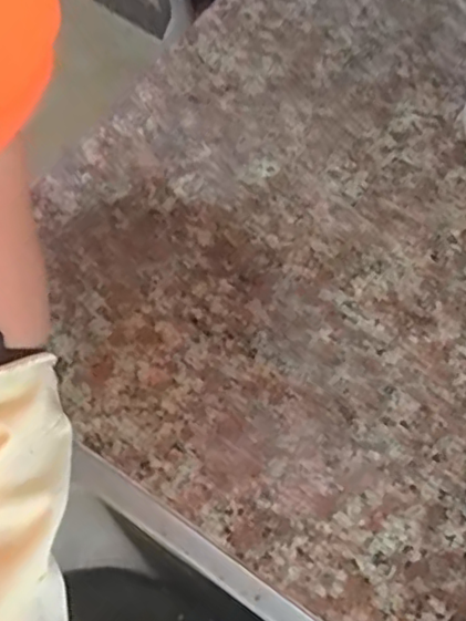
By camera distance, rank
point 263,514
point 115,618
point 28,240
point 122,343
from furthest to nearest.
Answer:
point 115,618
point 122,343
point 263,514
point 28,240

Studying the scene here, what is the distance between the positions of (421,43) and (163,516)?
354 millimetres

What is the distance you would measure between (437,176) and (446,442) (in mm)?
170

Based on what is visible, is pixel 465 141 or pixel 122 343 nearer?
pixel 122 343

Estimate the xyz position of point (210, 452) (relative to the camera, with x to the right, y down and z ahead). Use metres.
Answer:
(-0.012, 0.076, 0.355)

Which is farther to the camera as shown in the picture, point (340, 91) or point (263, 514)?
point (340, 91)

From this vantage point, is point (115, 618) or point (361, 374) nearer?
point (361, 374)

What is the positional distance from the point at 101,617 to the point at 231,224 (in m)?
0.262

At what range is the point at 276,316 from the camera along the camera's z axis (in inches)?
15.23

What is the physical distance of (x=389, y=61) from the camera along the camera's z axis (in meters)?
0.465

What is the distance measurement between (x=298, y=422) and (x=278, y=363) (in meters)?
0.035

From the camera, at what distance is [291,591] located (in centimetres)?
32.7

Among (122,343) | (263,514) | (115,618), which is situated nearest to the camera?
(263,514)

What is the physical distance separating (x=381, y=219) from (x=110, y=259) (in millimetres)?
165

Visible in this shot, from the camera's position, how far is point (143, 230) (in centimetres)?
40.9

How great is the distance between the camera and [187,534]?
0.339 metres

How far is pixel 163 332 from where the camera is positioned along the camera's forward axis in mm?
382

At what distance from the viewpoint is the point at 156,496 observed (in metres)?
0.346

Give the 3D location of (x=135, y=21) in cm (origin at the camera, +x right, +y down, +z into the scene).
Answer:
(-22.0, -65.4, 159.1)

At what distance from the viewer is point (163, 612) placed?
41.7cm

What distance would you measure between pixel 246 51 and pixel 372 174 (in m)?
0.124

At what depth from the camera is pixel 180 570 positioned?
0.343m

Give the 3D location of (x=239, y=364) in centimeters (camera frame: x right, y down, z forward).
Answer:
(0.4, 3.1, 37.5)
